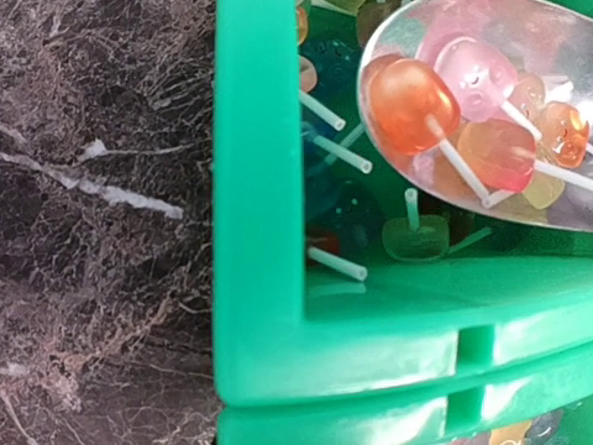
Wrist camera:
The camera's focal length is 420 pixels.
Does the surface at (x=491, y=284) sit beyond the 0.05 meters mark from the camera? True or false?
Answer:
true
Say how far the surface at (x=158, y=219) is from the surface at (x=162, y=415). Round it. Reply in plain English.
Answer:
Just about 0.08 meters.
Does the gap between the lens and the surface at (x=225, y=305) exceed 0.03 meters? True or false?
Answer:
true
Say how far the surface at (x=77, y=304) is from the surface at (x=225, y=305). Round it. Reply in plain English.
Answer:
They're about 0.13 meters apart.
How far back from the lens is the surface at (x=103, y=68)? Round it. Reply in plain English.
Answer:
Close to 0.14 meters.
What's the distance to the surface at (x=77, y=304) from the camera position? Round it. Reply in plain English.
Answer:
I'd estimate 0.15 meters.
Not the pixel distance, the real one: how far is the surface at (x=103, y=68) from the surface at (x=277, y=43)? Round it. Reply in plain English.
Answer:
Just about 0.12 meters.
